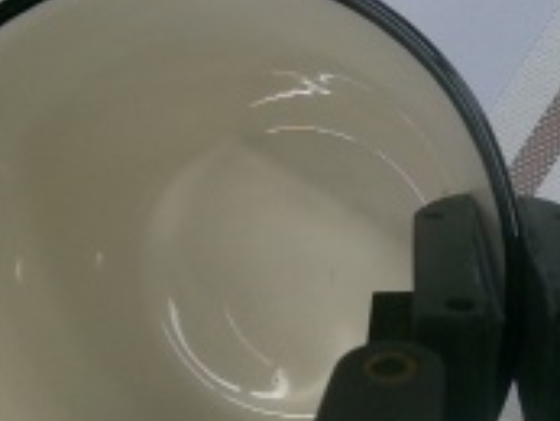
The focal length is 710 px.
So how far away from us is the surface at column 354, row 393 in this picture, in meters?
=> 0.066 m.
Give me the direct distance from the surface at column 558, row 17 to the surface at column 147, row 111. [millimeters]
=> 155 mm.
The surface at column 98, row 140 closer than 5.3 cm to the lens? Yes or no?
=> No.
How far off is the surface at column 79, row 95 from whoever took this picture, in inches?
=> 4.1 in.
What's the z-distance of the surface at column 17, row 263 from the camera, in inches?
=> 4.3 in.
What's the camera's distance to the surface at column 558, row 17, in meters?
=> 0.217 m.
